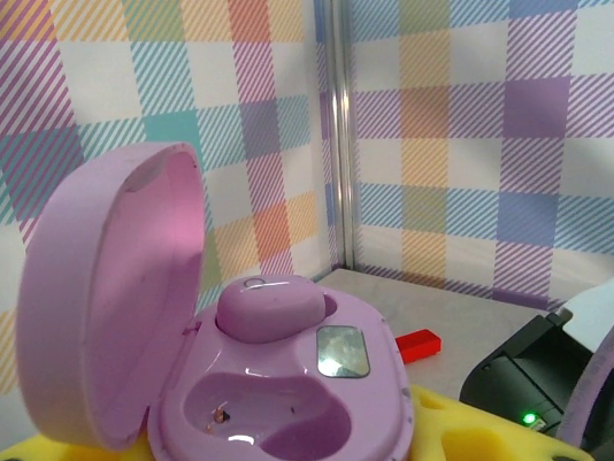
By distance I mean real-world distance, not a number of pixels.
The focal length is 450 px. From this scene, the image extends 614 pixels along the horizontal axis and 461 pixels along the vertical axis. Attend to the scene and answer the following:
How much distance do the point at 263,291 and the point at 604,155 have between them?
750 mm

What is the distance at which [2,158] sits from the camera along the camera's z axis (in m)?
0.437

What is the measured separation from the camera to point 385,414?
0.062 metres

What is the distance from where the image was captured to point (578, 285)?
74.6 centimetres

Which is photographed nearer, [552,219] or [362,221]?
[552,219]

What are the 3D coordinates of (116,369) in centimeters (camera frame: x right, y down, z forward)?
(-2.9, 2.1, 6.6)

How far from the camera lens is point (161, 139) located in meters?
0.587

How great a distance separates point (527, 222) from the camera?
30.15 inches

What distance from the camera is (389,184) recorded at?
2.932 feet

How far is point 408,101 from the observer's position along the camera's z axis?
825 millimetres

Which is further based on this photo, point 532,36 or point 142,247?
point 532,36

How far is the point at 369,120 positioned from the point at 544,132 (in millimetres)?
301

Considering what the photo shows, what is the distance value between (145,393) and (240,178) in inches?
26.06

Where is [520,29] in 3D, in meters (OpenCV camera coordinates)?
(0.317, -0.300, 0.693)

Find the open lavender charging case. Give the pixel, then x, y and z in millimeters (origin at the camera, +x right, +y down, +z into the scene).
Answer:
(288,422), at (-3, 28, 65)

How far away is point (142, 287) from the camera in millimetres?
80

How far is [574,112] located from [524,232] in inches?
7.90

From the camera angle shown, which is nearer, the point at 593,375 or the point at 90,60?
the point at 593,375
